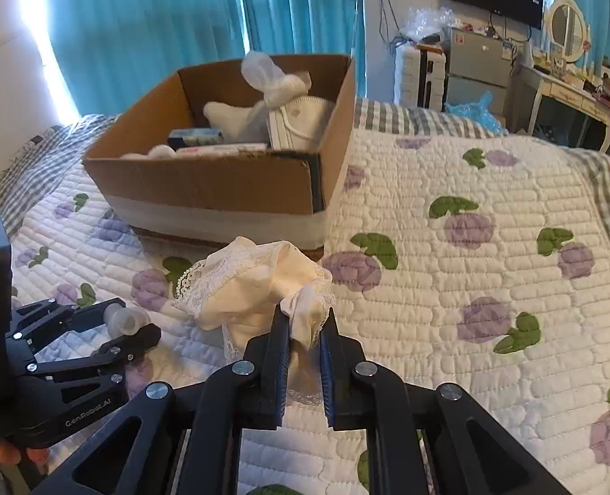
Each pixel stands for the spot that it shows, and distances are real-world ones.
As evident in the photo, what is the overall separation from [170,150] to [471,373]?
0.927ft

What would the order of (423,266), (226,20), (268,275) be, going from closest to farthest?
(268,275)
(423,266)
(226,20)

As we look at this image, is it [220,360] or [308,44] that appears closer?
[220,360]

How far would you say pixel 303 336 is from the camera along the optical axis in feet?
0.326

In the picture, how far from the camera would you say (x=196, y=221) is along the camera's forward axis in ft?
0.664

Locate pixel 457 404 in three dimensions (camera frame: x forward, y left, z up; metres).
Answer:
(0.057, -0.040, -0.042)

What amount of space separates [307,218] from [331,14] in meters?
2.068

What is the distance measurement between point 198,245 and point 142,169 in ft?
0.301

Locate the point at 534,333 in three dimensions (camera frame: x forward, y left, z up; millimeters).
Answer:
(147, -169, -64)

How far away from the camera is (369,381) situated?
7.1 centimetres

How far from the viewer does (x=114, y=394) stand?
0.109 meters

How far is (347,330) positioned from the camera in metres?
0.193

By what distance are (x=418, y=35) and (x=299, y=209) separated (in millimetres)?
1619

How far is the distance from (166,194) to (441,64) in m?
1.620

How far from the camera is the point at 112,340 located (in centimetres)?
14.8

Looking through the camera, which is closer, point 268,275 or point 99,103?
point 268,275

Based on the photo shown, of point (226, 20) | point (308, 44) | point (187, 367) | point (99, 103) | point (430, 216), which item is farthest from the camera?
point (308, 44)

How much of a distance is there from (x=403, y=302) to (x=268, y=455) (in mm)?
146

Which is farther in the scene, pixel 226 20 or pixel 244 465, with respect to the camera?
pixel 226 20

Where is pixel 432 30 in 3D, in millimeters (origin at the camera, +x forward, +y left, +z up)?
(1092, -722, 1213)

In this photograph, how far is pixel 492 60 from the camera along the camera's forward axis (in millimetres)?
1042

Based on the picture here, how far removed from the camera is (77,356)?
6.76 inches

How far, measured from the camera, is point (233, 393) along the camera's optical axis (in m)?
0.065
